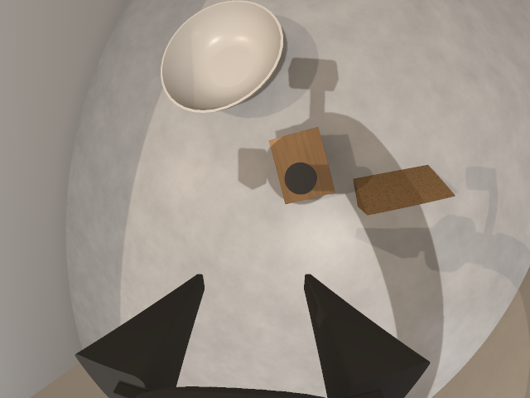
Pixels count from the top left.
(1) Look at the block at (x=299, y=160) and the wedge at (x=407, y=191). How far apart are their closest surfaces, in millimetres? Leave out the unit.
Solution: 27
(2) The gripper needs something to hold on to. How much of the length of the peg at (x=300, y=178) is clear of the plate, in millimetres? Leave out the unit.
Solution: 43
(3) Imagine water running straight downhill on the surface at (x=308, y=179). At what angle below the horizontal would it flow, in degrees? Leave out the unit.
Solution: 0
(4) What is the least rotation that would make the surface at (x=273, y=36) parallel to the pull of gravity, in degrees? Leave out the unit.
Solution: 31
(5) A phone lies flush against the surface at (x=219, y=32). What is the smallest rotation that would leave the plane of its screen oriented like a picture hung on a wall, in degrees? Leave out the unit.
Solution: 47
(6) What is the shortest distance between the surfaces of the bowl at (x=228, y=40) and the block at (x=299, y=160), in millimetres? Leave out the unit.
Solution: 53
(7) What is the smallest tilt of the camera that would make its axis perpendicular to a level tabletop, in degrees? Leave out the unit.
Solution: 15
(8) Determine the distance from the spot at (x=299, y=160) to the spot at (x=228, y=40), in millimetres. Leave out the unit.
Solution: 216
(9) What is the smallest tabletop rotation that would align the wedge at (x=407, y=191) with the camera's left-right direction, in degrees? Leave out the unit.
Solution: 12
